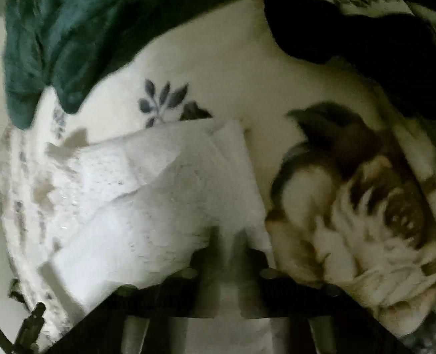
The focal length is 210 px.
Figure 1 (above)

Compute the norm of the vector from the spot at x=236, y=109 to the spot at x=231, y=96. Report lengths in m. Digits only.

0.014

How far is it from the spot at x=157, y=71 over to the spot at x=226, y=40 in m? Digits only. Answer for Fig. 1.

0.079

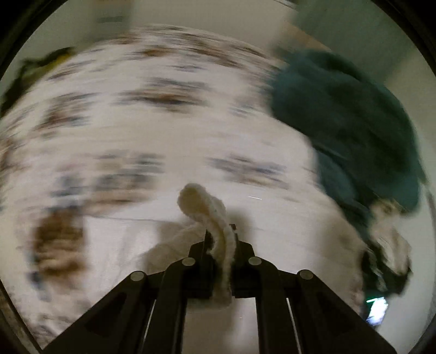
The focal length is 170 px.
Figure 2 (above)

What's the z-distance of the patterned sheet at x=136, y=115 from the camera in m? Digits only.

0.366

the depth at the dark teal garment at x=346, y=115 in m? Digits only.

0.491

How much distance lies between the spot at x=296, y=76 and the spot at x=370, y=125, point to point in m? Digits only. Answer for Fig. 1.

0.075

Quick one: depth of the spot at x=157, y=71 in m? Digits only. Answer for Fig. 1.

0.190

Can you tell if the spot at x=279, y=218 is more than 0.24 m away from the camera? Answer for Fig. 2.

yes

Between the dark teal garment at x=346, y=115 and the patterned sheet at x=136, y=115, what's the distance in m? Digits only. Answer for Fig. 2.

0.744

